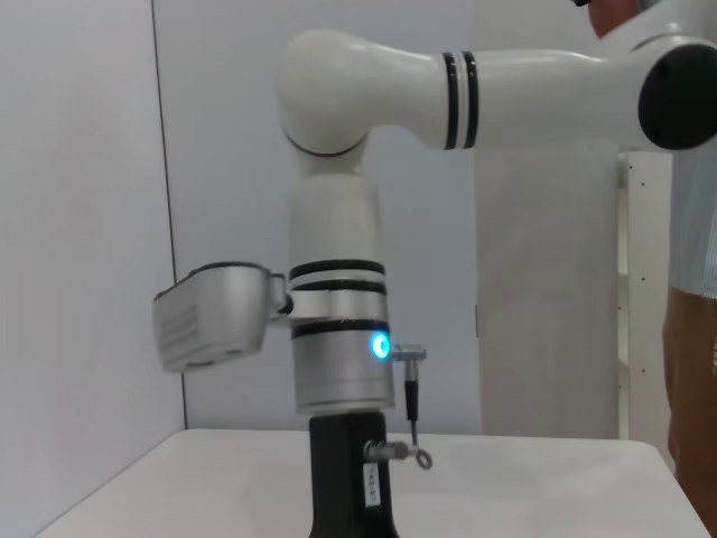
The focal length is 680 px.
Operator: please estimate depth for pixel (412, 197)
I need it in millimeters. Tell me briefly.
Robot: Seen from the camera, pixel (412, 197) lies at a depth of 872 millimeters.
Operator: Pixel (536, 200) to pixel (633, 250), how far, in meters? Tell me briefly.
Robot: Taking depth into account, pixel (536, 200) and pixel (633, 250) are 0.282 meters apart.
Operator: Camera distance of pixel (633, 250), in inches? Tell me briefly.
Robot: The depth of pixel (633, 250) is 71.3 inches.
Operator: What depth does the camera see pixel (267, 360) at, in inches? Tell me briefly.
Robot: Pixel (267, 360) is at a depth of 35.5 inches.
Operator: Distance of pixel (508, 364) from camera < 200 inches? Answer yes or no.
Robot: Yes
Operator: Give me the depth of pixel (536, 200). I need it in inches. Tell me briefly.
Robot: The camera sees pixel (536, 200) at a depth of 73.1 inches.
